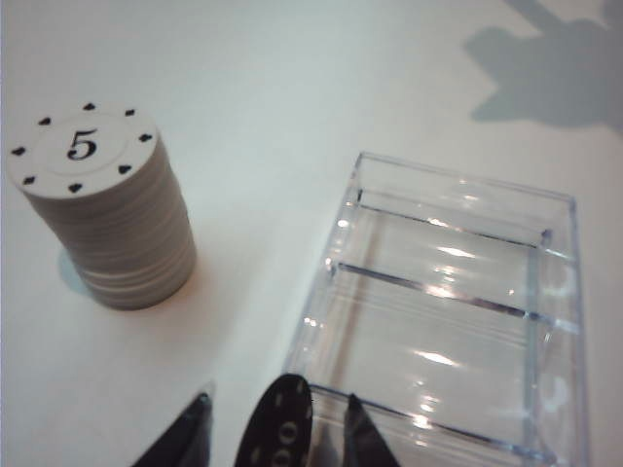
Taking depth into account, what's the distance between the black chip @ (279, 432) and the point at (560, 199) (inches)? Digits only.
5.8
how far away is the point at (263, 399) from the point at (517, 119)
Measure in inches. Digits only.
7.0
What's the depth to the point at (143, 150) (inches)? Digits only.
4.6
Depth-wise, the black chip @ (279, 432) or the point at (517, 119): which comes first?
black chip @ (279, 432)
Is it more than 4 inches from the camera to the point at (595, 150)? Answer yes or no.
yes
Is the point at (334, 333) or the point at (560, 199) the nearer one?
point at (334, 333)
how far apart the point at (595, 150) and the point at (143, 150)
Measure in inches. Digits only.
7.4
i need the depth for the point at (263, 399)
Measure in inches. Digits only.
4.1
